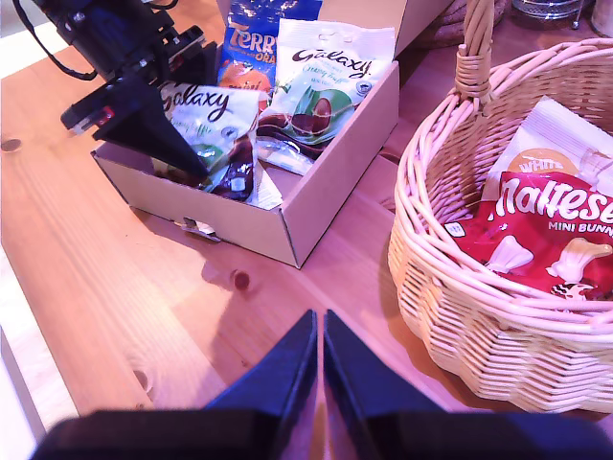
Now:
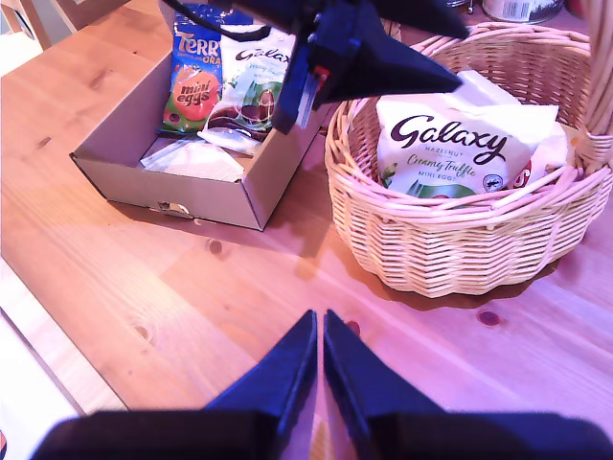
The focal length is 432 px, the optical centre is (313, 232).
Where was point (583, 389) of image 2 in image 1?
out of view
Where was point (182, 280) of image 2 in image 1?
[197, 317]
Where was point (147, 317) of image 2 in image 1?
[150, 360]
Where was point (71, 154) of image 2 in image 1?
[93, 152]
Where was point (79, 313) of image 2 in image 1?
[74, 341]
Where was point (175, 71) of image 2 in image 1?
[223, 67]
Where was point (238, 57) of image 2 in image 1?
[295, 58]
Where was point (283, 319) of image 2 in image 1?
hidden
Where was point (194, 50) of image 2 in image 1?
[248, 45]
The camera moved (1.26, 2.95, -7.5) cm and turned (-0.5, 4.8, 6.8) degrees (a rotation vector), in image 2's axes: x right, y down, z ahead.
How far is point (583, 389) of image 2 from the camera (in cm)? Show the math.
In image 1: out of view, so can't triangulate
Depth by eye: about 28.6 cm
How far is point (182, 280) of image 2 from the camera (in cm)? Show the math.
In image 1: (197, 317)
Lens distortion: small
Without the rotation = (197, 317) rotated by (0.5, -4.8, -6.8) degrees = (169, 331)
Shift in y = 331 - 280 = 51 px
Pixels from centre = 331 - 232 = 99 px
Depth = (focal length * move down - pixels from centre * move ahead) / shift = (432 * 2.95 - 99 * (-7.5)) / 51 = (1274.4 - (-742.5)) / 51 = 2016.9 / 51 = 39.5 cm
